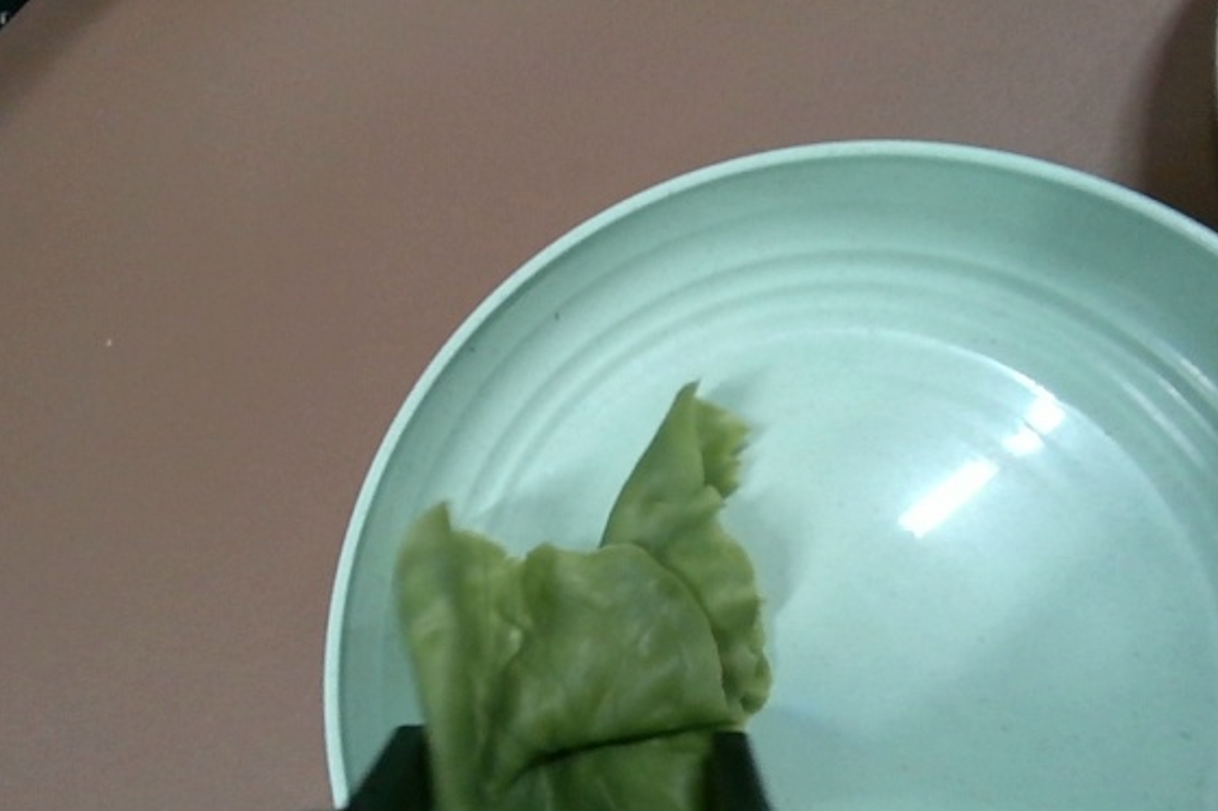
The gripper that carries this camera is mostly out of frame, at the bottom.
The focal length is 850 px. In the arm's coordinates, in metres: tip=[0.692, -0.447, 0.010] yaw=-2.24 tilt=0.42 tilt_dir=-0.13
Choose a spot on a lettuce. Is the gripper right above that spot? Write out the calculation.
Lettuce: at (579, 675)
Spot straight below the gripper: (569, 797)
Gap right in the picture ≈ 0.008 m
Gap up in the picture ≈ 0.022 m
Picture right, in the arm's axes = (cos(yaw), sin(yaw)) = (cos(-2.24), sin(-2.24)) = (-0.620, -0.784)
Picture up, in the arm's axes = (-sin(yaw), cos(yaw)) = (0.784, -0.620)
Move = gap right × picture right + gap up × picture up = 0.008 × (-0.620, -0.784) + 0.022 × (0.784, -0.620) = (0.012, -0.020) m
New position = tip + move = (0.692, -0.447) + (0.012, -0.020) = (0.704, -0.467) m
Distance to move = √(0.012² + (-0.020)²) = 0.023 m
Lined up (within 0.02 m)? 0.023 ≥ 0.02, so no
